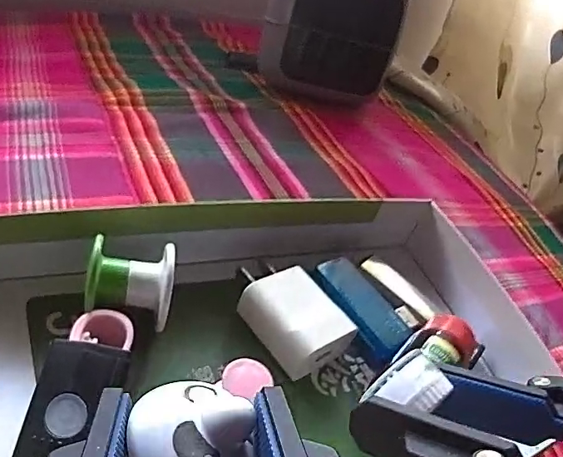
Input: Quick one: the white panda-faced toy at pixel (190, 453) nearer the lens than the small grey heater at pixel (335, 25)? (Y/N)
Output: Y.
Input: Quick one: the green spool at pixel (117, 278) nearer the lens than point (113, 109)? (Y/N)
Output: Y.
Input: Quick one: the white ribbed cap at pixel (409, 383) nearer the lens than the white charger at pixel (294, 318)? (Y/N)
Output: Y.
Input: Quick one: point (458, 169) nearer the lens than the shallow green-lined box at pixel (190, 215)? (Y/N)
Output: N.
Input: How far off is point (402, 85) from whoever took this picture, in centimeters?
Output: 55.1 centimeters.
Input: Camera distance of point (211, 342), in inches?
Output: 7.9 inches.
